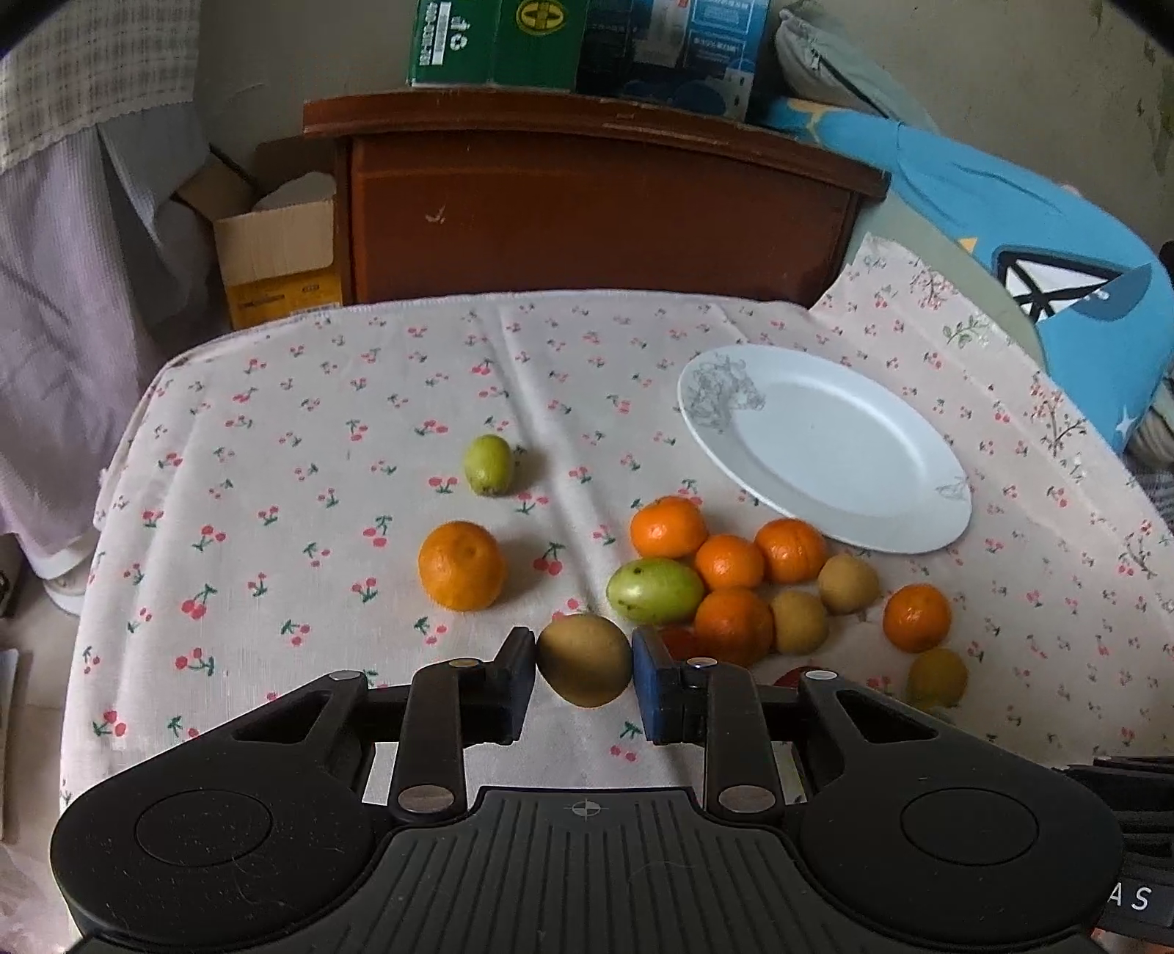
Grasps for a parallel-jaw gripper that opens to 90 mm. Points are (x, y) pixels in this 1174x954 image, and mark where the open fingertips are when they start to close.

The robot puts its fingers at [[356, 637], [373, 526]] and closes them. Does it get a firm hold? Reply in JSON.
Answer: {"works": false, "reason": "misses"}

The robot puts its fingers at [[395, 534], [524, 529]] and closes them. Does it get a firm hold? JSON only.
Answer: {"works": false, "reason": "slips"}

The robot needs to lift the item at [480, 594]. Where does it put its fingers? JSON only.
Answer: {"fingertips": [[393, 585], [532, 576]]}

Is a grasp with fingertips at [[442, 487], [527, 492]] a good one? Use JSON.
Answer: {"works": false, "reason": "slips"}

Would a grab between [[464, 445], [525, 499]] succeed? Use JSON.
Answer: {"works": true}

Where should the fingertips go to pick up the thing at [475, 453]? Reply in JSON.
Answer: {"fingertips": [[441, 473], [535, 473]]}

